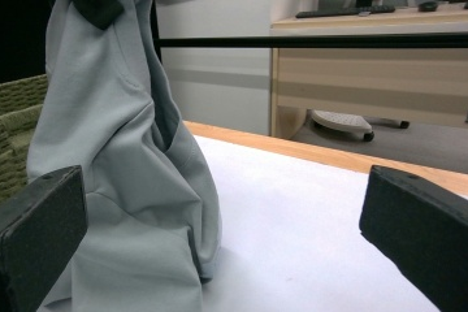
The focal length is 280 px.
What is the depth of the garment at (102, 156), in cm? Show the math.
Physical size ≈ 13.7 cm
Opposite edges: (27, 156), (203, 156)
Size in the image = 203 - 27 = 176 px
Depth = focal length × physical size / size in the image = 280 × 13.7 / 176 = 21.8 cm
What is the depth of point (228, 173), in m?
0.420
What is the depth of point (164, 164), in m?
0.221
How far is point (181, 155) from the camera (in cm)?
24.6
